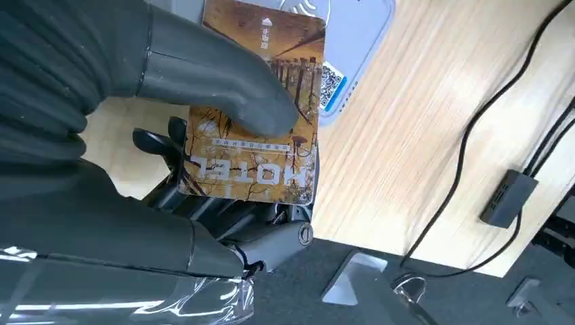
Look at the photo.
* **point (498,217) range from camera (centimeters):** 40
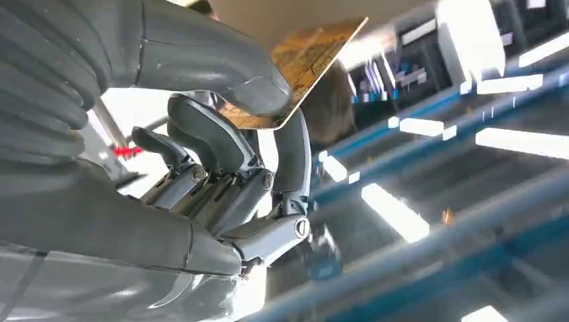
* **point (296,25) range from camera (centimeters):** 33
